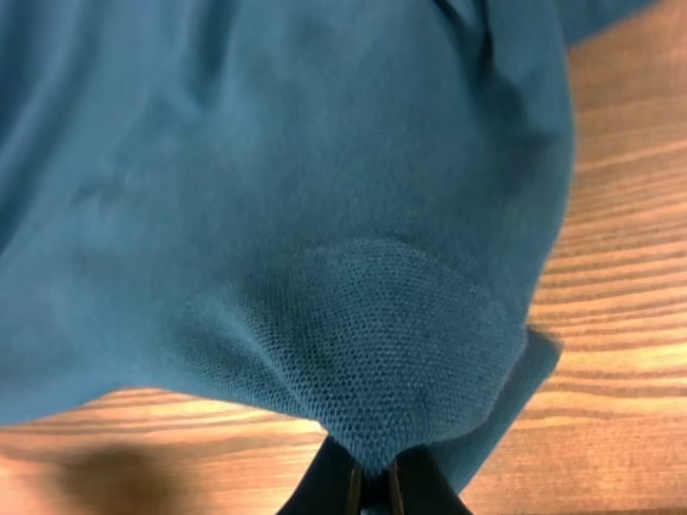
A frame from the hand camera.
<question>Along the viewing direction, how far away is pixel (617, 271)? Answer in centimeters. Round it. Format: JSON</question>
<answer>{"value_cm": 24}</answer>
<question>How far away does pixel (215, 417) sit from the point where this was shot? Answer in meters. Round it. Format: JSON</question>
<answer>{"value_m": 0.36}</answer>
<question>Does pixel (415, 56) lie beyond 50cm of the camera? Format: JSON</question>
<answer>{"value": false}</answer>
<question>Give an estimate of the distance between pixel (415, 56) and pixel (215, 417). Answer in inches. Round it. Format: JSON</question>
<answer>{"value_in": 11}</answer>
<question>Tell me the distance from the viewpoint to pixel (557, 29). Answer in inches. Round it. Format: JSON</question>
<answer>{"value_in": 8}</answer>
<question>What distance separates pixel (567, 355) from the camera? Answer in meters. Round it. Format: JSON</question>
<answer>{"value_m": 0.26}</answer>
